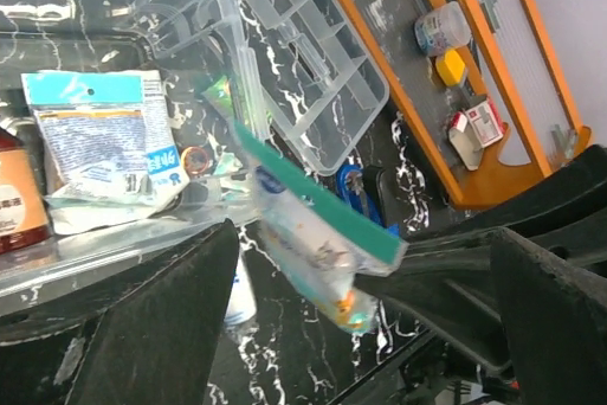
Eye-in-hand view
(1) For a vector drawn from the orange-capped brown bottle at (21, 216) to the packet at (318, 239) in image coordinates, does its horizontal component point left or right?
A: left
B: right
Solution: B
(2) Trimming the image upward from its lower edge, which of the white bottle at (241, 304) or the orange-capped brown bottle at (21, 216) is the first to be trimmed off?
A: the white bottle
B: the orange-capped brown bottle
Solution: A
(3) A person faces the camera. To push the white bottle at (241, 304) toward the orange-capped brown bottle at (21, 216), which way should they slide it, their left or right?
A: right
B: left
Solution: A
